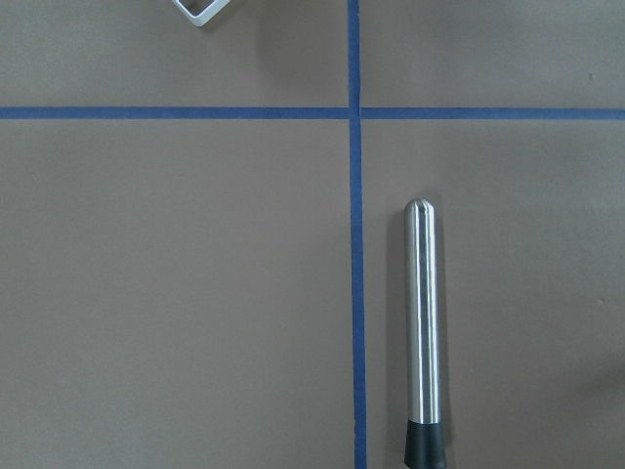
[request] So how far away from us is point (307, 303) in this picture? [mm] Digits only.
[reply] 370
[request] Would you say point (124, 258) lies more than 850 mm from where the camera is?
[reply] no
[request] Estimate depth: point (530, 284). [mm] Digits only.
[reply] 379
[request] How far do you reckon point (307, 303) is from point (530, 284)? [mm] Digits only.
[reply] 187
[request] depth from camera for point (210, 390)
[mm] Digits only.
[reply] 363
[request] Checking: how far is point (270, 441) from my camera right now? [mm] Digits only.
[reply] 363
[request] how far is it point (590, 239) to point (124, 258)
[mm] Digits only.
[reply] 386
